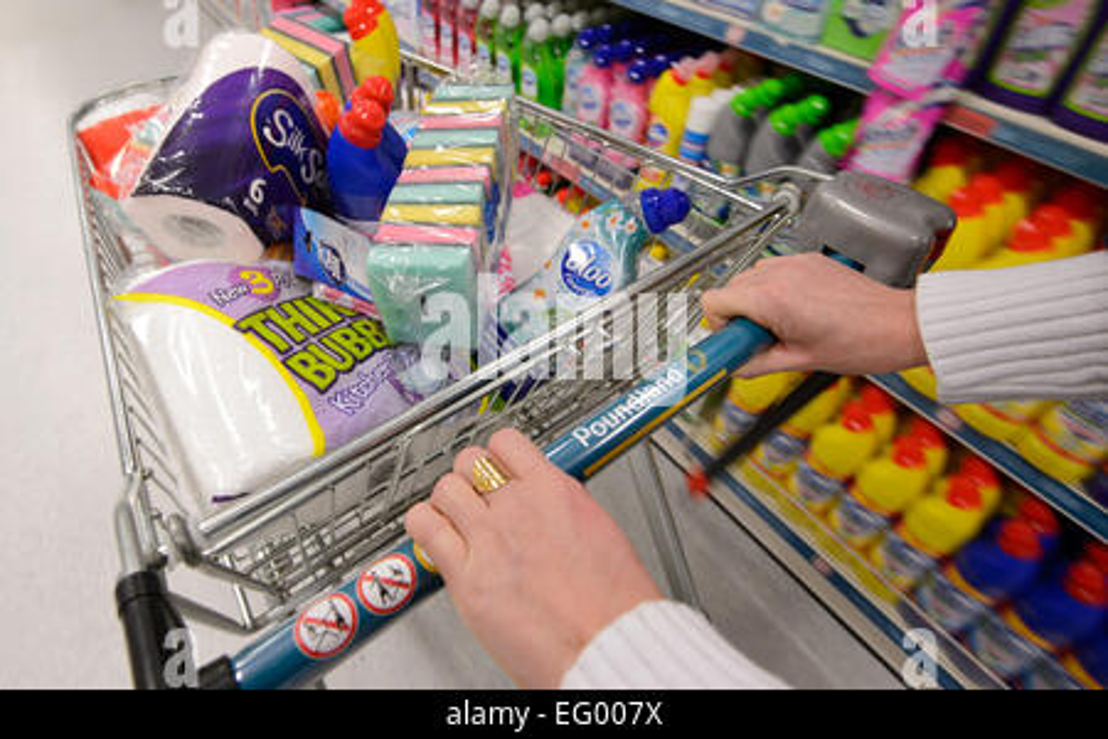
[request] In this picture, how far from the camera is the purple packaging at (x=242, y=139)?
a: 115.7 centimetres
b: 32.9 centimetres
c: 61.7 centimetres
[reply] c
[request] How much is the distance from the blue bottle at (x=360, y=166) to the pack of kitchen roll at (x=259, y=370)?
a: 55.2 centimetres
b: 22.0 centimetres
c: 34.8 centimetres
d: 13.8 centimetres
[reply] b
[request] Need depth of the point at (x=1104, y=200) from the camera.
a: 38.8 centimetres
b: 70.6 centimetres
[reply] b
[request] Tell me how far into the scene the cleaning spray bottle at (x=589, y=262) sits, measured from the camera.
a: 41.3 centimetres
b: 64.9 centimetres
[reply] b
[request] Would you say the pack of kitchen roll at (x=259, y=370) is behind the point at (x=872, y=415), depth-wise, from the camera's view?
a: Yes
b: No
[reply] b
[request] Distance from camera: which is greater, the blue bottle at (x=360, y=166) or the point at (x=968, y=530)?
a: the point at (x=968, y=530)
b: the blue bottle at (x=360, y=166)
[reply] a
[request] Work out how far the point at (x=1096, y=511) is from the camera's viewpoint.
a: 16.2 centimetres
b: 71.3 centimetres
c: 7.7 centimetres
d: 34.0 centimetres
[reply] b
